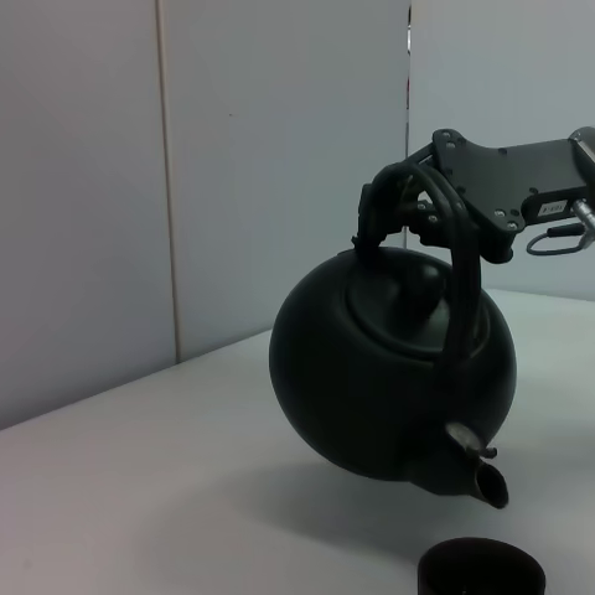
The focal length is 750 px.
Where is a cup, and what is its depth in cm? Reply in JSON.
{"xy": [480, 575], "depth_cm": 30.8}
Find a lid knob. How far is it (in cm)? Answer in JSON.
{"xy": [419, 283], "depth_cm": 33.9}
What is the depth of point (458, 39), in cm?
89.1
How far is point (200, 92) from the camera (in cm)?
62.3
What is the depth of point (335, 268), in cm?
35.8
